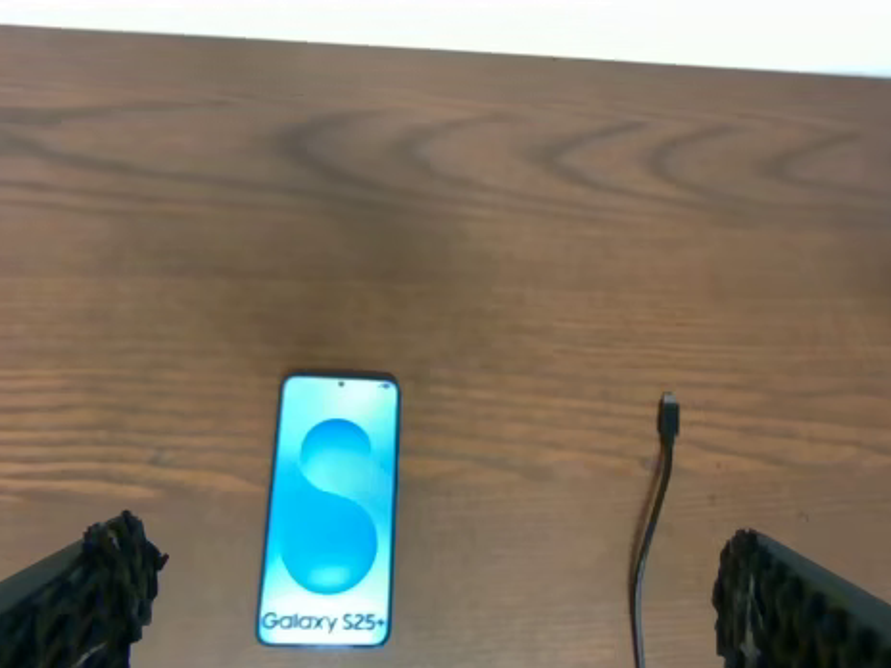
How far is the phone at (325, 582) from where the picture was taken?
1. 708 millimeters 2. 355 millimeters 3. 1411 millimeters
2.
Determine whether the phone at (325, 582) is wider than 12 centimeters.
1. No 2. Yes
1.
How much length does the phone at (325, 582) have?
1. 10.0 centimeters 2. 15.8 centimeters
2.
